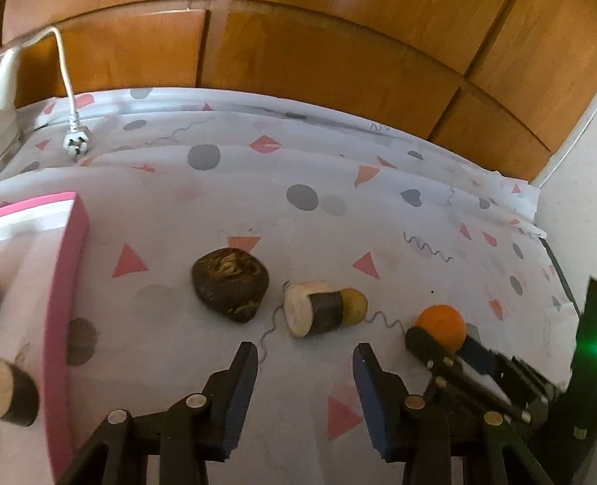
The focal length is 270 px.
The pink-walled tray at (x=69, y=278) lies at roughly 12.3 centimeters from the camera.
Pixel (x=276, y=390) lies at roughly 13.5 centimeters from the camera.
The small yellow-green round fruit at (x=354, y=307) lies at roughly 16.4 centimeters from the camera.
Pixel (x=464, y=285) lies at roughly 24.3 centimeters from the camera.
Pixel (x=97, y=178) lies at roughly 18.4 centimeters from the camera.
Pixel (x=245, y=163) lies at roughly 24.2 centimeters from the camera.
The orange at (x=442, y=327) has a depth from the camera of 16.3 centimeters.
